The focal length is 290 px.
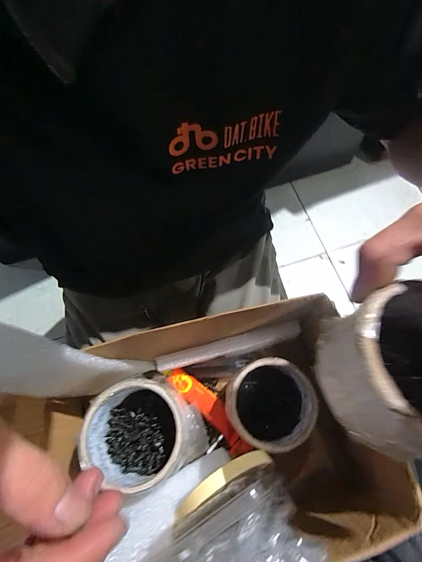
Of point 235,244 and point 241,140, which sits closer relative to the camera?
point 241,140

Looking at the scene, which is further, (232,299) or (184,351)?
(232,299)

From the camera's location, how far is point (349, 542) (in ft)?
0.601

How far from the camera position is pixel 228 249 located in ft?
1.373

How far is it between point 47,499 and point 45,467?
12 millimetres

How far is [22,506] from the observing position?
0.111m

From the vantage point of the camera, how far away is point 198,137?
24.5 cm

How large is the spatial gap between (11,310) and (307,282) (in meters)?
0.958

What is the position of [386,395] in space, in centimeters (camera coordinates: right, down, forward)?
(7.8, 5.1, 12.2)

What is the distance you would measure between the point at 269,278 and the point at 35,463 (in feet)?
1.096

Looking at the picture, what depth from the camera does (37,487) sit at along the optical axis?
116 millimetres

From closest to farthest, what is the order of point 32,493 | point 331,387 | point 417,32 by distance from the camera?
point 32,493 → point 331,387 → point 417,32

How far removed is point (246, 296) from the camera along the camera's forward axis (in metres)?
0.383

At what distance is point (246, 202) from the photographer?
1.305 ft

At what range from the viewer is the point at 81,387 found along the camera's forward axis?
28.1 centimetres

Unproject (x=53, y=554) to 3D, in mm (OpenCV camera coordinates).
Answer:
(-59, 103, 103)

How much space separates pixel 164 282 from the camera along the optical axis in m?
0.400

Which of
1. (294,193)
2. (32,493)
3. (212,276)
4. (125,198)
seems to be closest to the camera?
(32,493)

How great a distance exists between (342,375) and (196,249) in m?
0.290

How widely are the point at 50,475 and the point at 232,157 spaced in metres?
0.265

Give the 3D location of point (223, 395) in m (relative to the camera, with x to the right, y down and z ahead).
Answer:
(0.016, 0.135, 0.327)

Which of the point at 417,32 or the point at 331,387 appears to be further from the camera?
the point at 417,32

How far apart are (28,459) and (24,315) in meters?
0.966
